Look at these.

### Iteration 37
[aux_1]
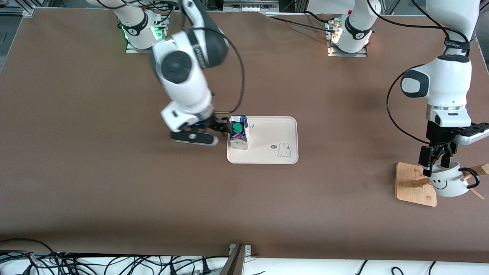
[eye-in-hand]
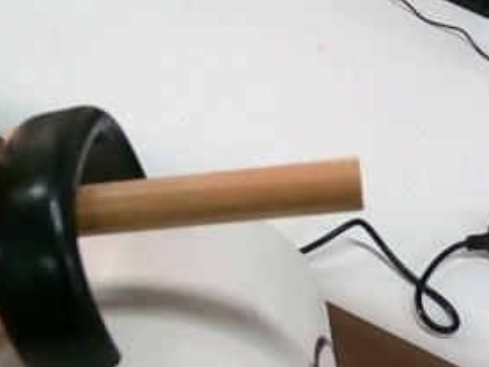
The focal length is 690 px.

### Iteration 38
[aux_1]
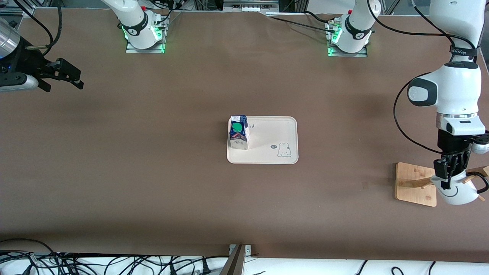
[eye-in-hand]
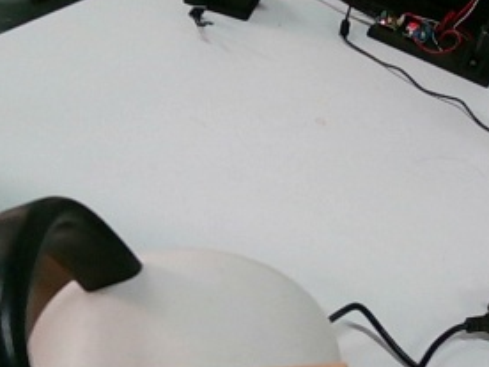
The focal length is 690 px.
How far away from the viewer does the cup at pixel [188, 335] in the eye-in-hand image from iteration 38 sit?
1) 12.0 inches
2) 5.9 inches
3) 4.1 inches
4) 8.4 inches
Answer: 2
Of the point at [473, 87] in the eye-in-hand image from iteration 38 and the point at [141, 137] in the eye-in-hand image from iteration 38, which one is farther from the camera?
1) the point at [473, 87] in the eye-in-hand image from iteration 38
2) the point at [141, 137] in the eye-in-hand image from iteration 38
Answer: 1
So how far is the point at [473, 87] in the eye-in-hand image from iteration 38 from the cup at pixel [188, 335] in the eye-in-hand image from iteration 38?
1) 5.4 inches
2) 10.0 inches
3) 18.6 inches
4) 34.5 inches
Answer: 4
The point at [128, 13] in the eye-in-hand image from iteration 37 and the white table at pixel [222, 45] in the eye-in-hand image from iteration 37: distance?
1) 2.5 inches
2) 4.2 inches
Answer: 2
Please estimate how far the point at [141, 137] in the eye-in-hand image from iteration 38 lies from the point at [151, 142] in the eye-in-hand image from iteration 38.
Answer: 0.5 inches
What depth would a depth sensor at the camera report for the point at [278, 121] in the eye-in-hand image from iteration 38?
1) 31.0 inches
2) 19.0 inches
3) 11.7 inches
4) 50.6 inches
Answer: 1
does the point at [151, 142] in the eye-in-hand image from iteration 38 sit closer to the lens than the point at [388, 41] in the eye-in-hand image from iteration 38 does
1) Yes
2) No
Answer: 1
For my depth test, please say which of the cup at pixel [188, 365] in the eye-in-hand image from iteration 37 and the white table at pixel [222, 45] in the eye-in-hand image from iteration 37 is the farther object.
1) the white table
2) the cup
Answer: 1
